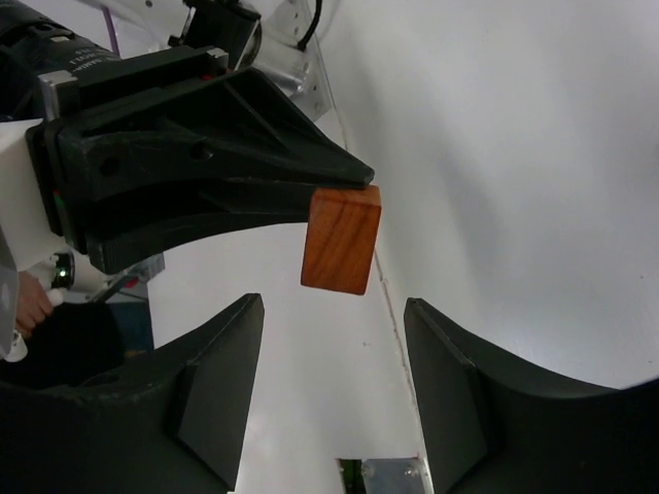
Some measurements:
Check whether the distance from the camera to the surface at x=576, y=260 is below 20 cm. Answer yes or no.
Answer:
no
What's the range from the camera to the surface at x=365, y=75?
Answer:
about 47 cm
How far is the surface at x=340, y=169 away from the surface at x=576, y=260?
Answer:
about 23 cm
So how far is the surface at x=224, y=144 from the surface at x=349, y=144?
Answer:
about 34 cm
How far from the camera would you say the surface at x=340, y=169 is?
Answer:
about 19 cm
